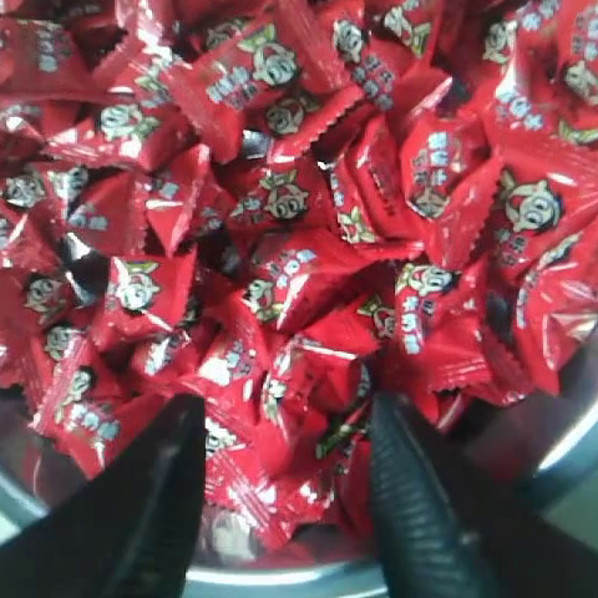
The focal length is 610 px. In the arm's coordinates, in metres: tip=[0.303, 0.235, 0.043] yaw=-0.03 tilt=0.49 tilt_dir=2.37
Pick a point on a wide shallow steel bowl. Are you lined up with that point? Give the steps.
Wide shallow steel bowl: at (538, 445)
Going straight down, the gripper lands at: (331, 403)
Offset right in the picture ~ 0.046 m
Offset up in the picture ~ -0.004 m
Picture right, in the arm's axes = (cos(yaw), sin(yaw)) = (cos(-0.03), sin(-0.03)) = (1.000, -0.030)
Picture up, in the arm's axes = (-sin(yaw), cos(yaw)) = (0.030, 1.000)
Move = offset right * picture right + offset up * picture up = 0.046 * (1.000, -0.030) + (-0.004) * (0.030, 1.000) = (0.046, -0.005) m
Goal = tip + move = (0.303, 0.235) + (0.046, -0.005) = (0.349, 0.230) m
Length of the move = sqrt(0.046**2 + (-0.005)**2) = 0.046 m
Lined up (within 0.02 m)? 0.046 >= 0.02, so no
